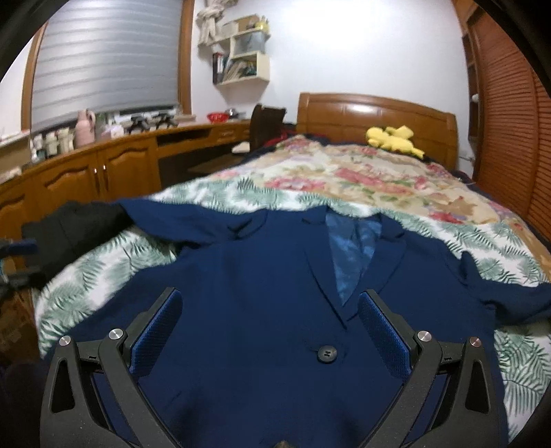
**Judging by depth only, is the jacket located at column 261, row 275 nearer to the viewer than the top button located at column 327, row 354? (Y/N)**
N

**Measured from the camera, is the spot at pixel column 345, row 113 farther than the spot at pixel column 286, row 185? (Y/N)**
Y

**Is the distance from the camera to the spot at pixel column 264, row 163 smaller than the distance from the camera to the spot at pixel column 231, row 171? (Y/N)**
N

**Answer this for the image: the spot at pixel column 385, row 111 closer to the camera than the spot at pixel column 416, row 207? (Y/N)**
N

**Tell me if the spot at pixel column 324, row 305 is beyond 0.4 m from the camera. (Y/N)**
N

